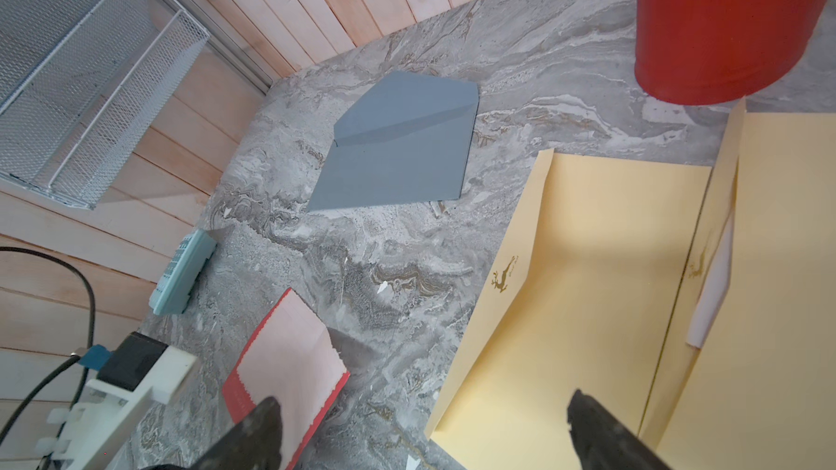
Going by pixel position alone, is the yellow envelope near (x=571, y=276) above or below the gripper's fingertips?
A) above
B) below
A
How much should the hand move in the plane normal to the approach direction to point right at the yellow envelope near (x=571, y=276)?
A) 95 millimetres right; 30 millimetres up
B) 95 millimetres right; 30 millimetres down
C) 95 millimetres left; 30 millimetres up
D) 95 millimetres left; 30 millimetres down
B
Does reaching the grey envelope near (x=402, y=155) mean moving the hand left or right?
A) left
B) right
A
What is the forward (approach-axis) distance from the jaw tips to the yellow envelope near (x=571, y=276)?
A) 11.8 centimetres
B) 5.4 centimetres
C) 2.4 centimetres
A
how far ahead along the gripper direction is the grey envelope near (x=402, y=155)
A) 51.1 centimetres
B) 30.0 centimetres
B
